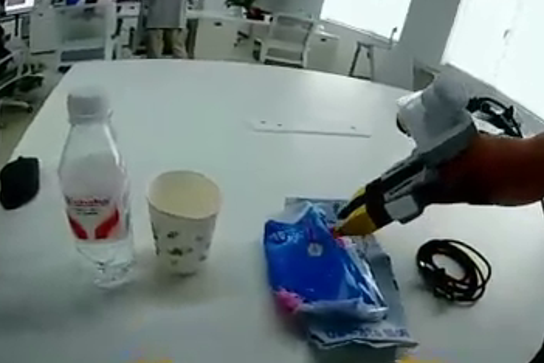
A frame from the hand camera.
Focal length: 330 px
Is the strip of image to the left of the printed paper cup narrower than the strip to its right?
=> yes
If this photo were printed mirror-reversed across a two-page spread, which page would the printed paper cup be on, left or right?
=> right
